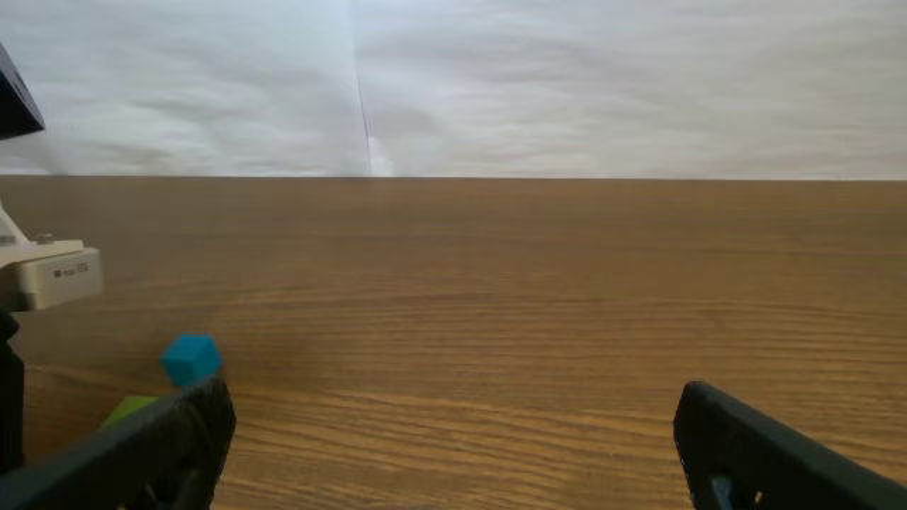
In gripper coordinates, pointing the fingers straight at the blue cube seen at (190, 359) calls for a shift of 7.5 inches left and 5.7 inches down.
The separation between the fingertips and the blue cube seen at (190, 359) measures 11.8 inches.
